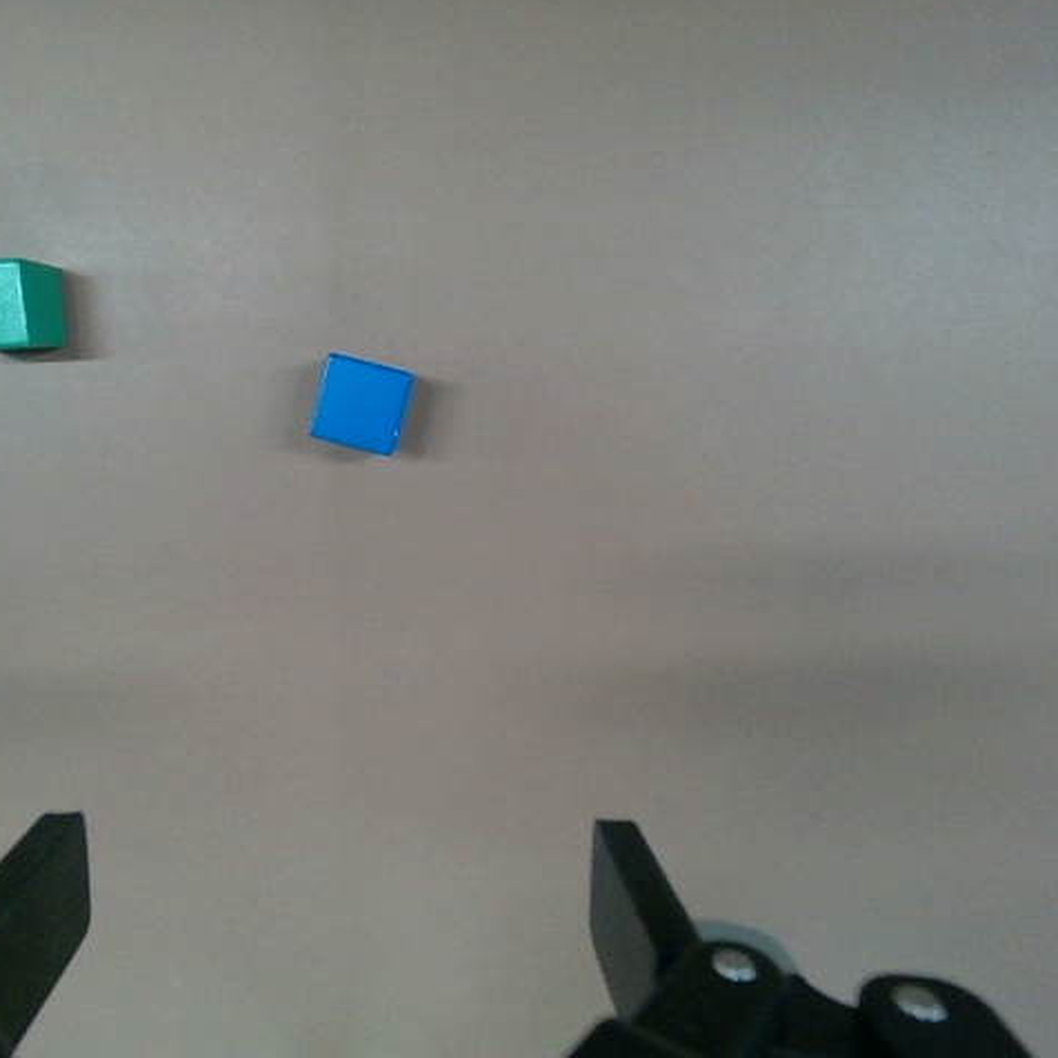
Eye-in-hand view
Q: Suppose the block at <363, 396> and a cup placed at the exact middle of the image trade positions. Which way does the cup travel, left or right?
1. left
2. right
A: 1. left
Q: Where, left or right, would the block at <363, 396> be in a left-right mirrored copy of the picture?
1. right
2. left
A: 1. right
